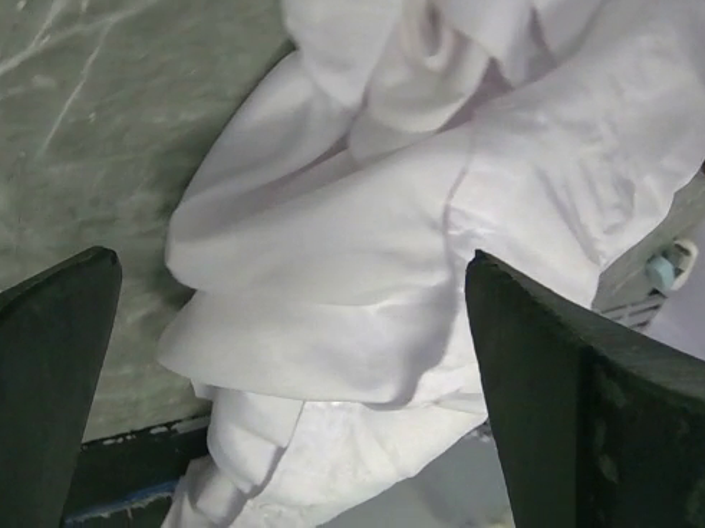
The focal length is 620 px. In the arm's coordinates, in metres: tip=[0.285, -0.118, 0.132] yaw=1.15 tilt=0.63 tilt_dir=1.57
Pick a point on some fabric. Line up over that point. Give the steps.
Fabric: at (491, 111)
Where the gripper would land: (115, 64)
Error right in the image: about 0.139 m
Error up in the image: about -0.031 m
Image right, in the arm's axes = (cos(yaw), sin(yaw)) = (cos(1.15), sin(1.15)) = (0.408, 0.913)
Image up, in the arm's axes = (-sin(yaw), cos(yaw)) = (-0.913, 0.408)
Move = error right * image right + error up * image up = 0.139 * (0.408, 0.913) + (-0.031) * (-0.913, 0.408) = (0.085, 0.114) m
Target = tip + move = (0.285, -0.118) + (0.085, 0.114) = (0.370, -0.004) m
Distance to move = sqrt(0.085^2 + 0.114^2) = 0.142 m
Lined up to begin with (within 0.02 m)? 0.142 >= 0.02, so no
